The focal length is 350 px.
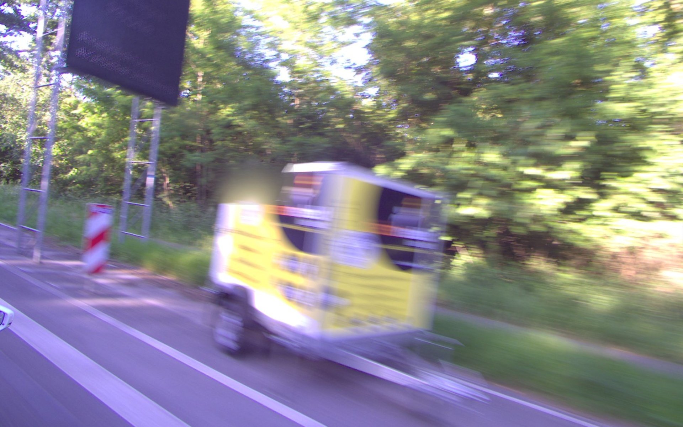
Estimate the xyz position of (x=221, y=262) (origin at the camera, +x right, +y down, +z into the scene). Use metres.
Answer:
(-1.56, 0.49, 4.52)

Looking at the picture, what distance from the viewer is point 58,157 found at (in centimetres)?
2679

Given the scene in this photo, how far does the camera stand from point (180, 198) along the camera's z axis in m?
19.5

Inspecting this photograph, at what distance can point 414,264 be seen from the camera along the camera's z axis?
12.0ft

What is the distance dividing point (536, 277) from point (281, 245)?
8.16 meters

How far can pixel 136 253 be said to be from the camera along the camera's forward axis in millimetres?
7844

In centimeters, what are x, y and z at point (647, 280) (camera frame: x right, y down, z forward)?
(719, 130, 828)

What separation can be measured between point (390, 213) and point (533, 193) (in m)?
6.62

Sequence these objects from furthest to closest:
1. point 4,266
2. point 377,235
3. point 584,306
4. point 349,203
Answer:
point 584,306
point 4,266
point 377,235
point 349,203

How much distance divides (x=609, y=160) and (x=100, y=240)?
11.6 meters

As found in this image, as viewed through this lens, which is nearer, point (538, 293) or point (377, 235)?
point (377, 235)

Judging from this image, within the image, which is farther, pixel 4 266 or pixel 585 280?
pixel 585 280

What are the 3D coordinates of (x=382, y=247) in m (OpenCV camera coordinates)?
(0.37, 0.22, 3.30)

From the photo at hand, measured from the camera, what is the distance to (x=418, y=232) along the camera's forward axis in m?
3.59

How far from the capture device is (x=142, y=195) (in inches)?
837

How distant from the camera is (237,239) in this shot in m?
4.21

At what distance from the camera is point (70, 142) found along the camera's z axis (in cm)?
2311

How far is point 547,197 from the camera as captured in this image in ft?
25.5

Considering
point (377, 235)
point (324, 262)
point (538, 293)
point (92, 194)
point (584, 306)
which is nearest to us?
point (324, 262)

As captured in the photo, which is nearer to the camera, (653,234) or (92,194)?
(653,234)

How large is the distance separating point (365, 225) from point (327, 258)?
49 centimetres

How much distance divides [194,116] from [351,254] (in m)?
12.6

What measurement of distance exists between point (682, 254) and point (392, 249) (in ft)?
29.4
